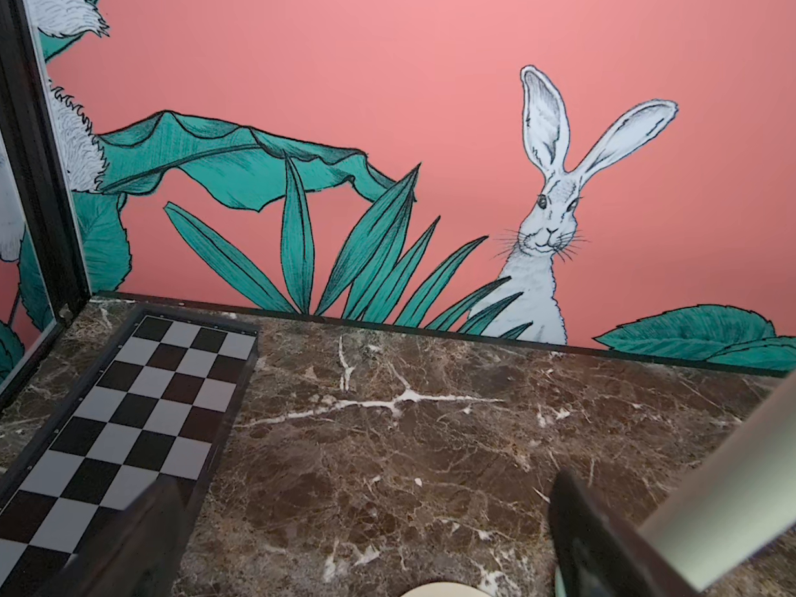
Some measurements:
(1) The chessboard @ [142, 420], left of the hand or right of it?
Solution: left
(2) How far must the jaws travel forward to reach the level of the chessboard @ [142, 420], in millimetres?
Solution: 183
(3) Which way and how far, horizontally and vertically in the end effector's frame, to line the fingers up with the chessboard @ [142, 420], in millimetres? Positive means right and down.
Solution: -170, 173
